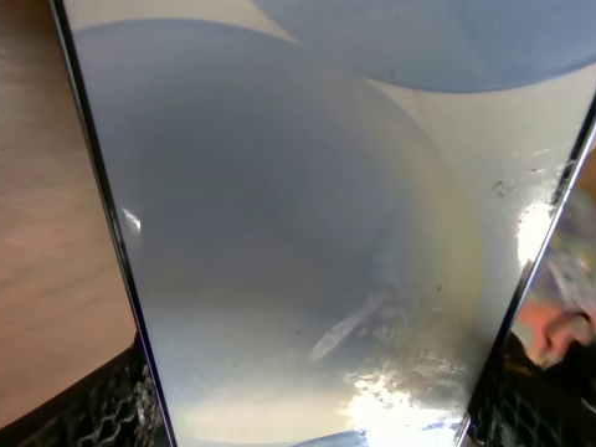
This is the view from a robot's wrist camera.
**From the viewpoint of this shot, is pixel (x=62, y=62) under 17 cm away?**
Yes

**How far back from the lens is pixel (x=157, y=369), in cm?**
8.8 cm from the camera.

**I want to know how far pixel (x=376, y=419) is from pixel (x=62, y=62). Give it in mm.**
About 113 mm.

